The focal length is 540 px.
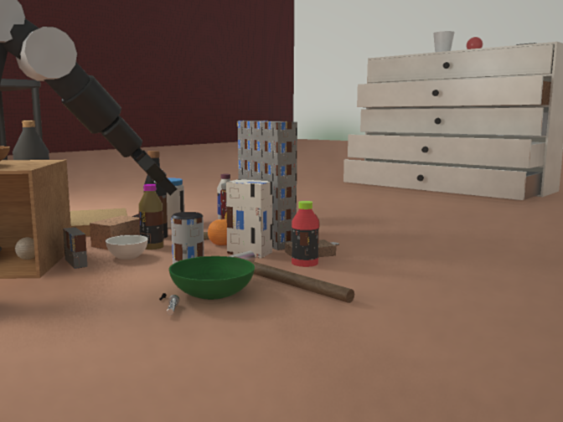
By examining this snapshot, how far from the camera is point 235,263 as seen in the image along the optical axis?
1.04 meters

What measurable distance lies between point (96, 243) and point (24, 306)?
40.9 centimetres

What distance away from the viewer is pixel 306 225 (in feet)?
3.75

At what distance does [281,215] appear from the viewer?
1286 mm

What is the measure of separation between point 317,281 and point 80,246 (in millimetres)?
520

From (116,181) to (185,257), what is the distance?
164.9 centimetres

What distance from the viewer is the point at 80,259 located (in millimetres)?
1128

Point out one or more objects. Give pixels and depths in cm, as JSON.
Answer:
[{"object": "can", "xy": [187, 235], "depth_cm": 107.3}, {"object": "bowl", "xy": [211, 272], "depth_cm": 104.1}, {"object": "box", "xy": [112, 229], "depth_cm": 127.6}]

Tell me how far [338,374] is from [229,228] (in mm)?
616

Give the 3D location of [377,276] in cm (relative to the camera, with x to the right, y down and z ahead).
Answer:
(19.3, 13.3, 109.7)

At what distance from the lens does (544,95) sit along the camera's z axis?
204.6cm

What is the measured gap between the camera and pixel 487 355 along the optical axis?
75.0 centimetres

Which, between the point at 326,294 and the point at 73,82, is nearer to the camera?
the point at 73,82

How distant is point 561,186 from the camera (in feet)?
8.01

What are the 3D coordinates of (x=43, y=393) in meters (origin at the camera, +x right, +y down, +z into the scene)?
(-0.284, 0.218, 0.623)

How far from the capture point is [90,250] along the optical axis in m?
1.28
